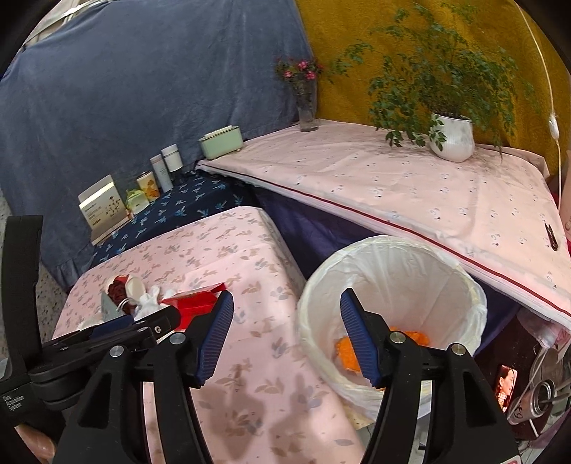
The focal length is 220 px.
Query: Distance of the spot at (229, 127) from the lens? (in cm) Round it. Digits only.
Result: 89
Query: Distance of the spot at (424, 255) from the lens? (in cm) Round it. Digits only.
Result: 30
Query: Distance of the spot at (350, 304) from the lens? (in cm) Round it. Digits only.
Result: 10
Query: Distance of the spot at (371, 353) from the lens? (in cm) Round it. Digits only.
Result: 7
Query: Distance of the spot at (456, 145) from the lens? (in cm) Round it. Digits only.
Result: 45
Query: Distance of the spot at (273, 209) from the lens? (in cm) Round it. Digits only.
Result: 91
